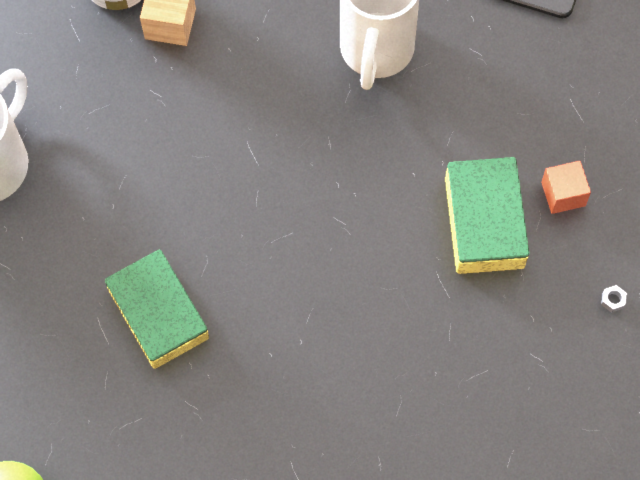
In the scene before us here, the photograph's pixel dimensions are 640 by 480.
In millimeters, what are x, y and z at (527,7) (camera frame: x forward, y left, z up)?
(1472, -196, 219)

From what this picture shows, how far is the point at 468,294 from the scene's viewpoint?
54.04 inches

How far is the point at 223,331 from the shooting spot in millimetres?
1362

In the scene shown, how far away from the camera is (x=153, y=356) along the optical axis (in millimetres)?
1326

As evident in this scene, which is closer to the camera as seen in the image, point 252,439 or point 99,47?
point 252,439

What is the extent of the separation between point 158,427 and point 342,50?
39.0 cm

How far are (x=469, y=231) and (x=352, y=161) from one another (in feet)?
0.442

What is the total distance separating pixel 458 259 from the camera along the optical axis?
1.356 metres

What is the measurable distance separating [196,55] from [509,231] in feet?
1.119

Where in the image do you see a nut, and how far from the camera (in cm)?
[611, 305], 135.7 cm

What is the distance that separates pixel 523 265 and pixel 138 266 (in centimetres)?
33.6

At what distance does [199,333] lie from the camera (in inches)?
52.49

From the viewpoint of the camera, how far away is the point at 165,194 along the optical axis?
141.0 cm

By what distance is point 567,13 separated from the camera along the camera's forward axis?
1464 mm

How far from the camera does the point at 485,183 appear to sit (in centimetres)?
137.3

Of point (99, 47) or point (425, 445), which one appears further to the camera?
point (99, 47)

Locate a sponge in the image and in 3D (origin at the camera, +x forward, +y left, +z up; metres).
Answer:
(157, 308), at (1.341, 0.140, -0.059)

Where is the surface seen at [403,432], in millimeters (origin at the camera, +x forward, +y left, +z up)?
(1329, -71, -164)
